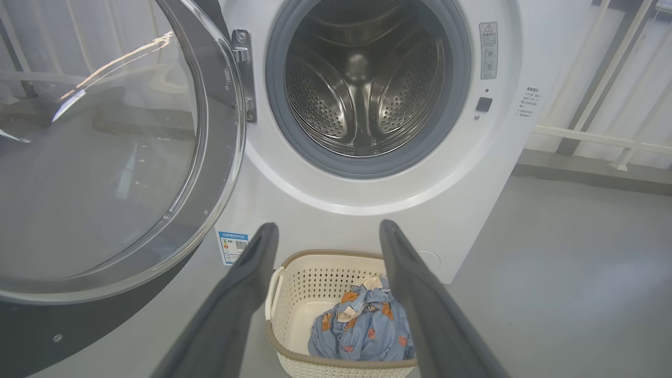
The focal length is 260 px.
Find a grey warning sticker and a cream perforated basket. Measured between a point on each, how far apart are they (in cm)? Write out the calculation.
Grey warning sticker: pixel (489, 27), depth ≈ 36.5 cm
Cream perforated basket: pixel (316, 274), depth ≈ 56.4 cm
Gap in the image plane ≈ 50.1 cm
Depth gap = 56.4 - 36.5 = 19.9 cm
Straight-line distance = √(gap in the image plane² + depth gap²) = √(50.1² + 19.9²) = 53.9 cm
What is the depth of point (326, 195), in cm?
52.5
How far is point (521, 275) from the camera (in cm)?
70.4
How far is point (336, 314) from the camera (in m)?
0.489
